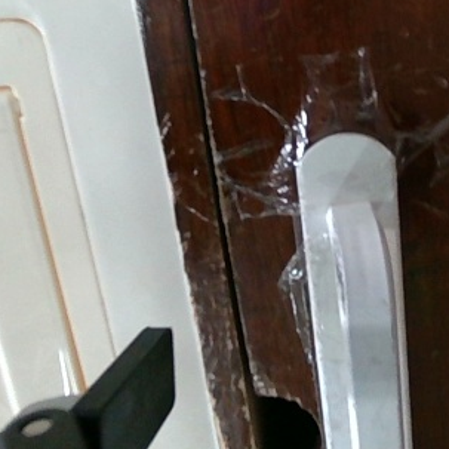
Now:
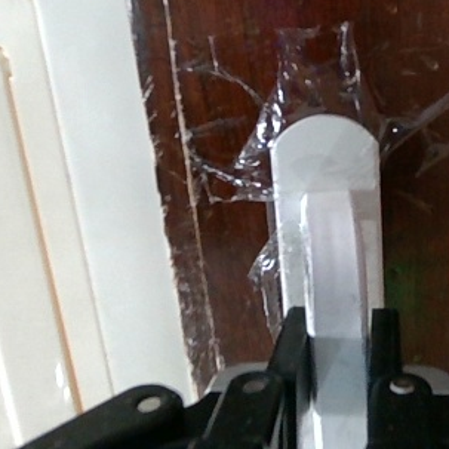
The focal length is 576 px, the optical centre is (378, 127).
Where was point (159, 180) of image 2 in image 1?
[177, 216]
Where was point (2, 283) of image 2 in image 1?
[16, 325]
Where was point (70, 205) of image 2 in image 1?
[85, 244]
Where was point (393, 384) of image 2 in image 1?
on the gripper
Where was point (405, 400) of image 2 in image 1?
on the gripper
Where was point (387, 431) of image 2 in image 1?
on the gripper
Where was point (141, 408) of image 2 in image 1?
on the gripper
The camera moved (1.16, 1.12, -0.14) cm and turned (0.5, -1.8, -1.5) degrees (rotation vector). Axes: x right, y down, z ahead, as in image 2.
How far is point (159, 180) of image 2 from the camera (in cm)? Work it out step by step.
Match in image 1: (177, 216)
Lens distortion: small
With the camera's turn undone = (177, 216) rotated by (-0.5, 1.8, 1.5) degrees = (195, 215)
Disparity in x = 195 - 159 = 36 px
Pixels from centre = 195 - 378 = -183 px
Depth = (focal length * move right - pixels from centre * move ahead) / disparity = (576 * 1.16 - (-183) * (-0.14)) / 36 = (668.16 - 25.62) / 36 = 642.54 / 36 = 17.8 cm
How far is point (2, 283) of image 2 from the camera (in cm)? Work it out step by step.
Match in image 1: (16, 325)
Lens distortion: small
With the camera's turn undone = (16, 325) rotated by (-0.5, 1.8, 1.5) degrees = (35, 318)
Disparity in y = 318 - 283 = 35 px
Pixels from centre = 318 - 127 = 191 px
Depth = (focal length * move down - pixels from centre * move ahead) / disparity = (576 * 1.12 - 191 * (-0.14)) / 35 = (645.12 - (-26.74)) / 35 = 671.86 / 35 = 19.2 cm
